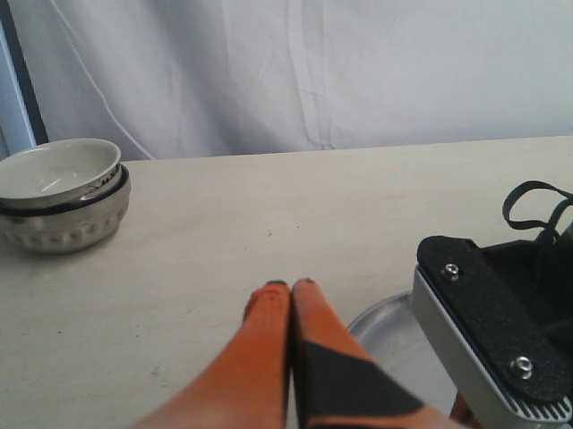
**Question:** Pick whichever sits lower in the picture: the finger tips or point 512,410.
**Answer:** point 512,410

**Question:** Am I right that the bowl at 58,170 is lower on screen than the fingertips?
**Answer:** no

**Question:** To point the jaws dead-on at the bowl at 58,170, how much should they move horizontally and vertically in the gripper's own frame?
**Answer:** 25.0 centimetres to the left, 7.4 centimetres down

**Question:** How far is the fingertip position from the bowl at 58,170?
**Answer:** 44.8 centimetres

